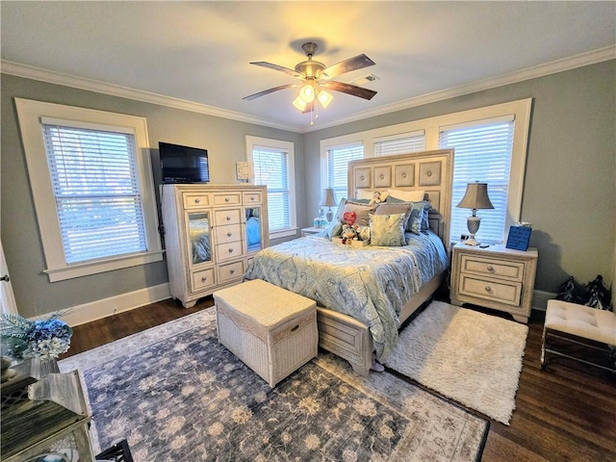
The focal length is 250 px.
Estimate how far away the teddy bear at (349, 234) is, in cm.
285.6
